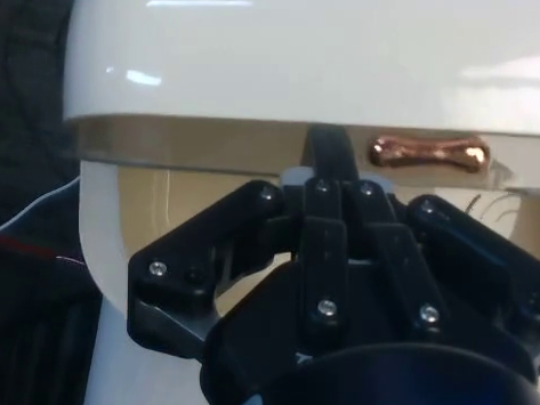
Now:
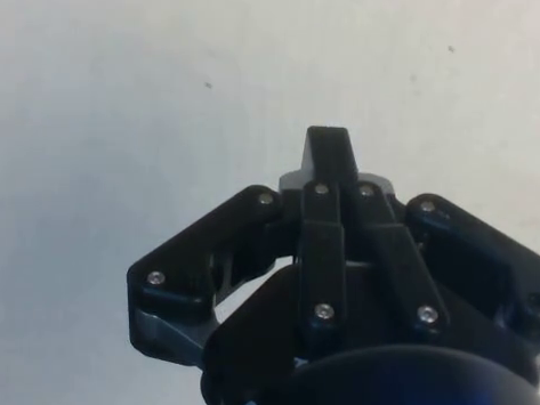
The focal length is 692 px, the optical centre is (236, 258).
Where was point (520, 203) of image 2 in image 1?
out of view
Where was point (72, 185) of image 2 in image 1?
out of view
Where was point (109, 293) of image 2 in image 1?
out of view
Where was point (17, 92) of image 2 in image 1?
out of view
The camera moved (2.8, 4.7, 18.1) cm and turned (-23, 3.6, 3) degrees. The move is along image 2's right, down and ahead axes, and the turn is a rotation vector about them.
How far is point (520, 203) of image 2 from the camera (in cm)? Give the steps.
Match in image 1: out of view, so can't triangulate
Depth by eye ≈ 43.0 cm
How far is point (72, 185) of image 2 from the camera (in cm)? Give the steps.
Match in image 1: out of view, so can't triangulate
Depth by eye ≈ 44.0 cm
